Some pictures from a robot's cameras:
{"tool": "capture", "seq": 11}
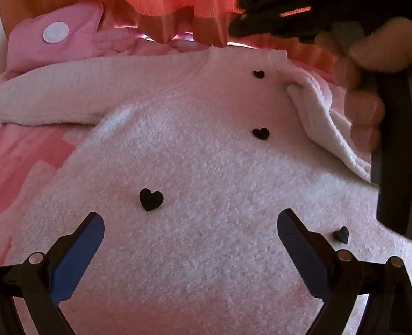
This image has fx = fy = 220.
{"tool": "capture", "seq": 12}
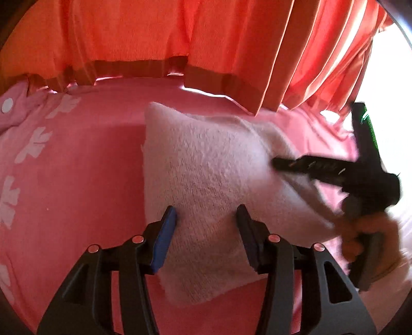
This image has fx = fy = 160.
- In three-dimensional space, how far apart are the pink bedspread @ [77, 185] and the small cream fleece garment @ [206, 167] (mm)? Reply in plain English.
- Roughly 191 mm in a straight line.
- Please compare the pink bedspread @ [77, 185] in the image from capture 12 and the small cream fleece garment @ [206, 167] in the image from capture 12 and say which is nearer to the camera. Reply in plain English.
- The small cream fleece garment is in front.
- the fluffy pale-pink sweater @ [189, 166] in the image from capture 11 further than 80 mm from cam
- yes
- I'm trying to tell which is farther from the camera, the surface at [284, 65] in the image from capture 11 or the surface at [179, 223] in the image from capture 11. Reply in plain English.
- My answer is the surface at [284, 65] in the image from capture 11.
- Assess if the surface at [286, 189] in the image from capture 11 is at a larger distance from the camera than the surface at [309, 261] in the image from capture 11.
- yes
